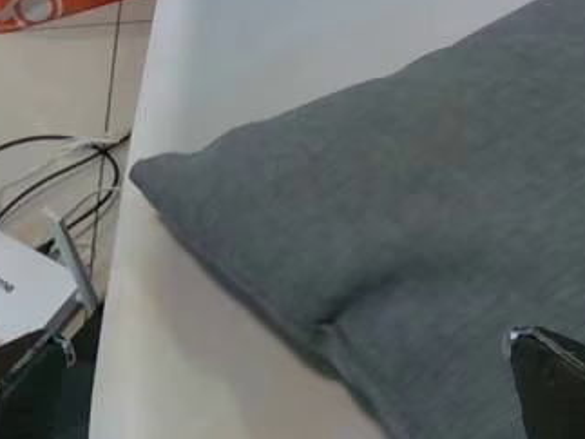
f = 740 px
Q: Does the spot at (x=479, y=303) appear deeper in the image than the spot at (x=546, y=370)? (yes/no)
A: Yes
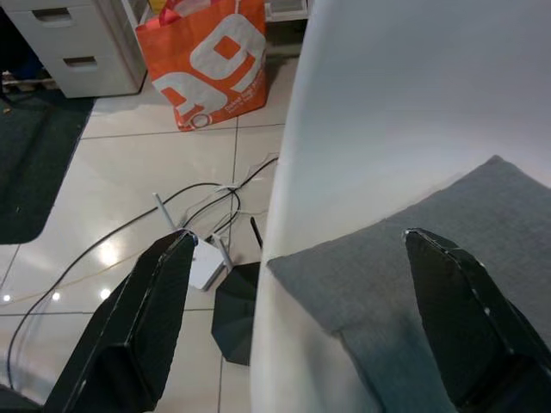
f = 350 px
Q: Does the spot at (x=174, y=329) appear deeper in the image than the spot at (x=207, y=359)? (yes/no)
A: No
